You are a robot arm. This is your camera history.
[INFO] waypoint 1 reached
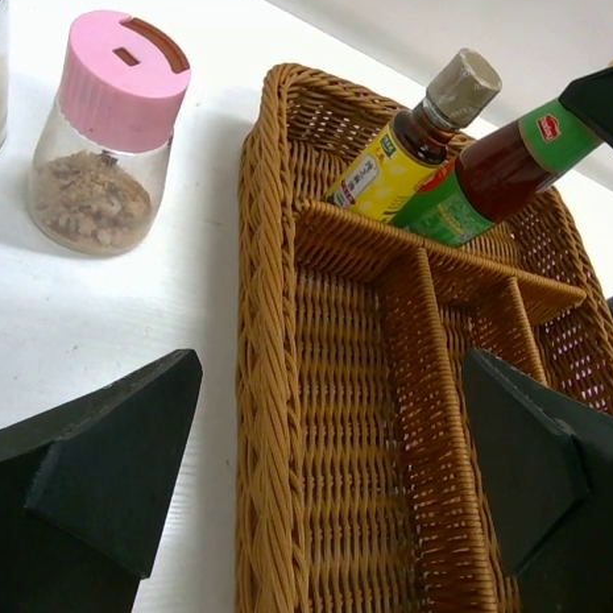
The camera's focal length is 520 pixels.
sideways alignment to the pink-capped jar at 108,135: 9cm left.
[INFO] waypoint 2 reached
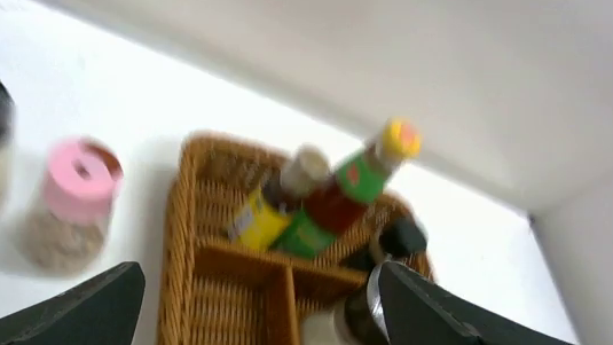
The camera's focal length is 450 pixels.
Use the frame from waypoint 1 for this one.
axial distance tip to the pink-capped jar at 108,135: 10cm.
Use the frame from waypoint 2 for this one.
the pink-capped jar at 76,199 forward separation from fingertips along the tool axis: 11cm.
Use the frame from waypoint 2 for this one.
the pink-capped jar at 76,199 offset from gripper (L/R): 12cm left.
